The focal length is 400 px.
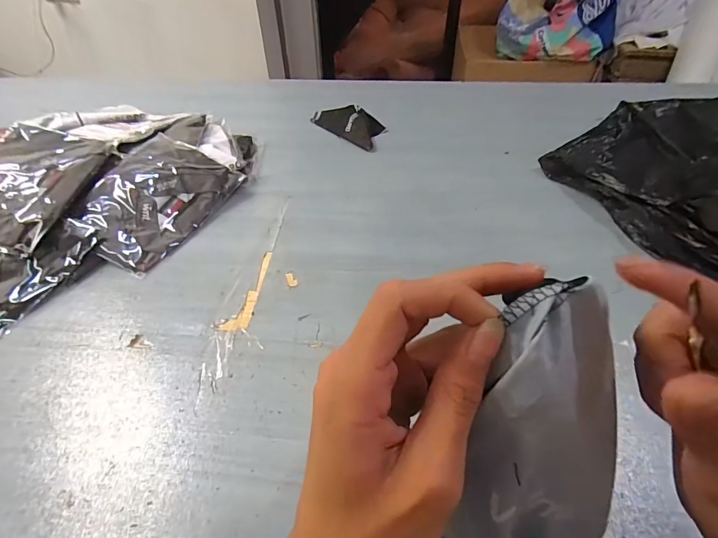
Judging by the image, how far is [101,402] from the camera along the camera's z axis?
0.456 metres

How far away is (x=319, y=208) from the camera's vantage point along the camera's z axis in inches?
28.53

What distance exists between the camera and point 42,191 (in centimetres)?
65.0

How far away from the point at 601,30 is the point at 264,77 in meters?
1.582

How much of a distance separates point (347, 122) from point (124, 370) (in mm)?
696

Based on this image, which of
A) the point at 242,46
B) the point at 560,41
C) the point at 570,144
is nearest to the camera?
the point at 570,144

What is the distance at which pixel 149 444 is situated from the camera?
0.423m

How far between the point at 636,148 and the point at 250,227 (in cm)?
71.0

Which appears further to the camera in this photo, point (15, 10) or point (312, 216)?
point (15, 10)

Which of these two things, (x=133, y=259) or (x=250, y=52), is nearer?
(x=133, y=259)

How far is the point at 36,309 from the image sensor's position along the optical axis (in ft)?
1.825

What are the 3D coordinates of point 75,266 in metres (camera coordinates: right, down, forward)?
(-0.428, -0.004, 0.601)

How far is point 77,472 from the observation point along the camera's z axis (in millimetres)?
401

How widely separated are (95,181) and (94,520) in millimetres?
529

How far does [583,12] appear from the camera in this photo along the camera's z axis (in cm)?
180.2

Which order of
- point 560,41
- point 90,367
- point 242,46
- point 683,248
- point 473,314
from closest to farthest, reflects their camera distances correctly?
point 473,314, point 90,367, point 683,248, point 242,46, point 560,41

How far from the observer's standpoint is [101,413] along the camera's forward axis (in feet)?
1.465

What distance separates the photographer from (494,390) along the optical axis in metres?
0.148

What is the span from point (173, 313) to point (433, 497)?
498 millimetres

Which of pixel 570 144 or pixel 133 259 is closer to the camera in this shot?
pixel 133 259

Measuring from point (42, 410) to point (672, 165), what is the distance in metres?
0.960

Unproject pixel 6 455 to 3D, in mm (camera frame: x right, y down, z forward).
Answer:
(-370, 196, 418)

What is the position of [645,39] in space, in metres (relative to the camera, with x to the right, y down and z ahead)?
(1.329, -1.069, 1.852)
